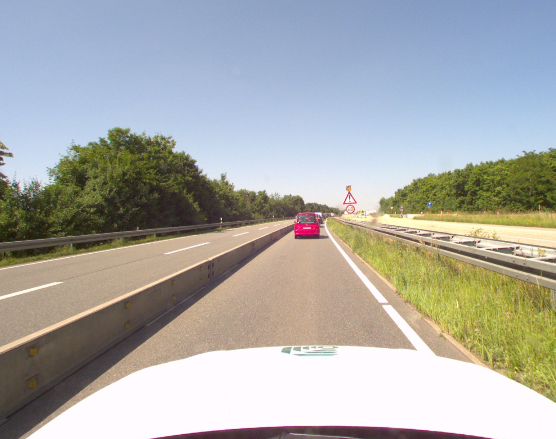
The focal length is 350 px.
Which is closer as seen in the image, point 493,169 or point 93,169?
point 93,169

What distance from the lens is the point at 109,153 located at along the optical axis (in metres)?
29.4

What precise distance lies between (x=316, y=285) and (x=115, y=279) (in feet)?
16.8

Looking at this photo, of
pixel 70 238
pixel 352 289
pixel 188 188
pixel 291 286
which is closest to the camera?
pixel 352 289

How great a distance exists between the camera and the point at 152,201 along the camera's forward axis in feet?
86.2

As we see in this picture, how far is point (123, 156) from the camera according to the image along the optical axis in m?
27.4

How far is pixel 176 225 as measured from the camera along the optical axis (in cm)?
3313

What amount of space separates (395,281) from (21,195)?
688 inches

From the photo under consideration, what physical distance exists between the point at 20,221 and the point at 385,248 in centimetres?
1549

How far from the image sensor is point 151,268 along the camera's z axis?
11.0 metres

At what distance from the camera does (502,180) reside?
56357 mm

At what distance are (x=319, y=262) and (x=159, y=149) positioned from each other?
25.9 m

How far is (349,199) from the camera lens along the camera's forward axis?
27.5 m

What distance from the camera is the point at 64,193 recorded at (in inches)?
810

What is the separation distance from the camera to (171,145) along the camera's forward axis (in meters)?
33.5

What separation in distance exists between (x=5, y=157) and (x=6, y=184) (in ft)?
6.32

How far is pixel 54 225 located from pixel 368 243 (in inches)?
602

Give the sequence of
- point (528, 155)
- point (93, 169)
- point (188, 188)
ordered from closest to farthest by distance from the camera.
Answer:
point (93, 169), point (188, 188), point (528, 155)

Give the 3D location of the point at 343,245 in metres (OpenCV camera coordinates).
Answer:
(3.25, 1.26, 16.87)

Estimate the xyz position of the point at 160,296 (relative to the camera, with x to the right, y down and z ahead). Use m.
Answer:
(-1.77, 1.17, 5.56)

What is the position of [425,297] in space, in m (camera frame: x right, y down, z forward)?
(2.22, 1.14, 5.07)

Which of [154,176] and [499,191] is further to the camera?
[499,191]

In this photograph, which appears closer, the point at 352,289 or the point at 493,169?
the point at 352,289
